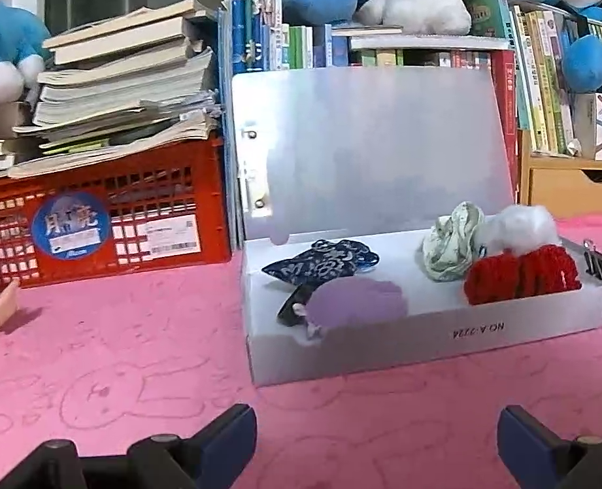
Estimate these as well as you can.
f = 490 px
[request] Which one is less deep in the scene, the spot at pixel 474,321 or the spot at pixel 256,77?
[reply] spot at pixel 474,321
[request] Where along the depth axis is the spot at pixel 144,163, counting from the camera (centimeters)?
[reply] 51.5
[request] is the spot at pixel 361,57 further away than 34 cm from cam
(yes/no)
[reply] Yes
